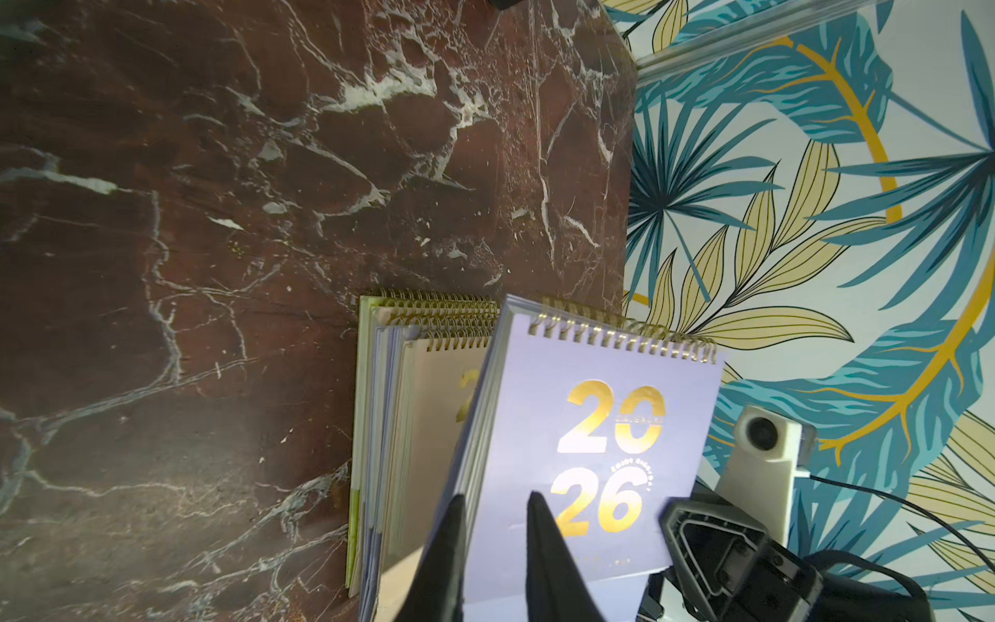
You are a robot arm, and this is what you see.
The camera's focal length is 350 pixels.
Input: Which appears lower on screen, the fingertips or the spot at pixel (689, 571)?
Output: The spot at pixel (689, 571)
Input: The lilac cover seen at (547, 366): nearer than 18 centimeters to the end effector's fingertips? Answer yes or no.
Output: Yes
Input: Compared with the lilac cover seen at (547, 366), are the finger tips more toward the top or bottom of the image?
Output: Bottom
